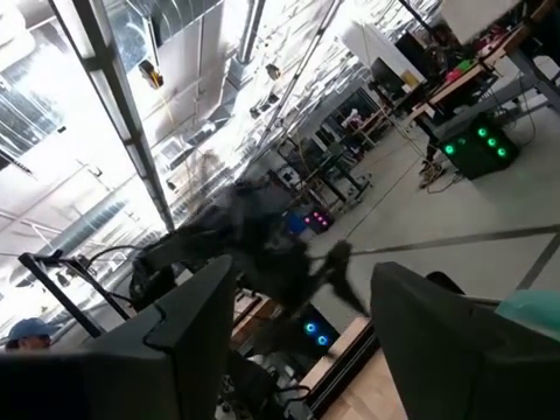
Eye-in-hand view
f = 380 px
more distant of the point at (405, 281) / the point at (470, 225)	The point at (470, 225)
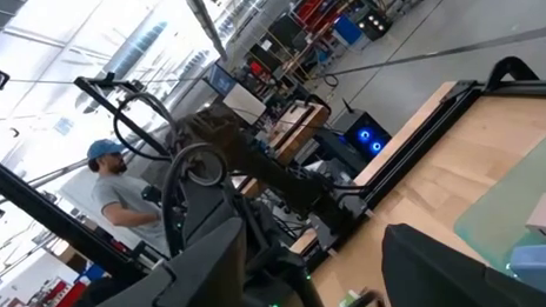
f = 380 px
more distant of the point at (465, 214) / the point at (237, 53)	The point at (237, 53)
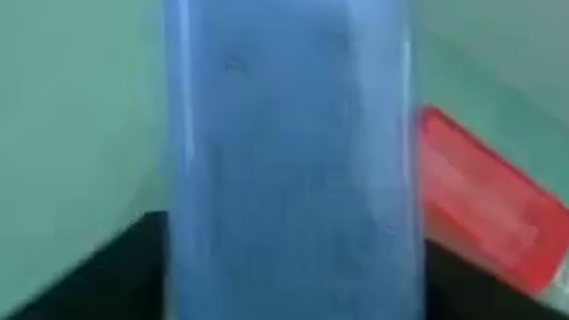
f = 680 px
more distant of the point at (375, 88) / the point at (567, 116)	The point at (567, 116)
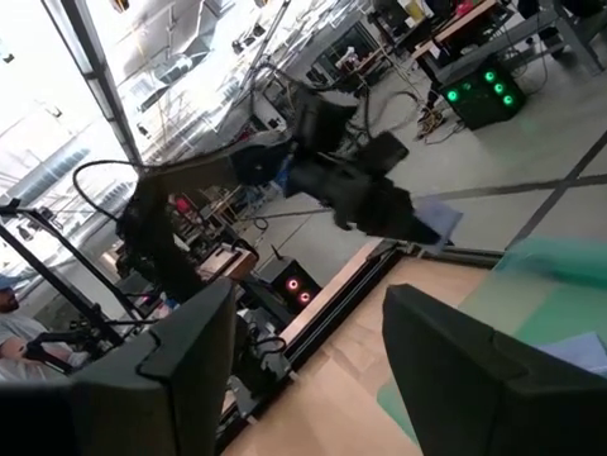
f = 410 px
more distant of the point at (416, 136) / the point at (474, 222)	The point at (416, 136)
